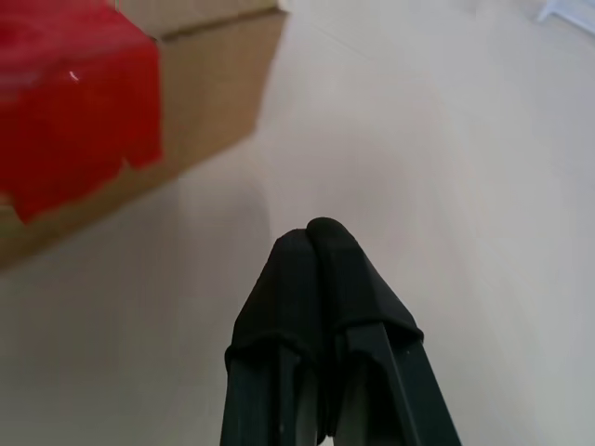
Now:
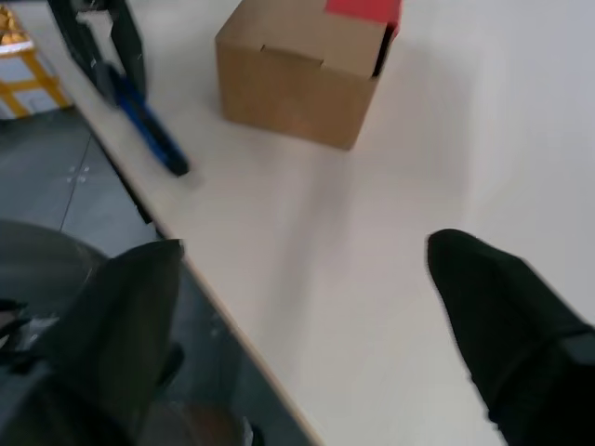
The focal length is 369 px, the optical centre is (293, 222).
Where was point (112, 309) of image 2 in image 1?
on the gripper
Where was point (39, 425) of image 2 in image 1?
on the gripper
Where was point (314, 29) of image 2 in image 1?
out of view
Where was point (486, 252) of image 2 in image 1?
on the gripper
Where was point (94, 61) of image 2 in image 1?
out of view
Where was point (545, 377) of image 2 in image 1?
on the gripper
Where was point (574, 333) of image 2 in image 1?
on the gripper
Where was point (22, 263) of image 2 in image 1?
out of view
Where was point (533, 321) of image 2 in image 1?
on the gripper
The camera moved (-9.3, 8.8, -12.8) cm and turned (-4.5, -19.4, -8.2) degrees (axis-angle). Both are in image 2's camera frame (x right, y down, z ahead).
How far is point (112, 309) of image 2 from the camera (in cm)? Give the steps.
Match in image 1: it moves with the camera, so can't triangulate
Estimated depth ~ 6.6 cm
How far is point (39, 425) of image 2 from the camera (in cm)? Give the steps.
Match in image 1: it moves with the camera, so can't triangulate
Estimated depth ~ 5.3 cm
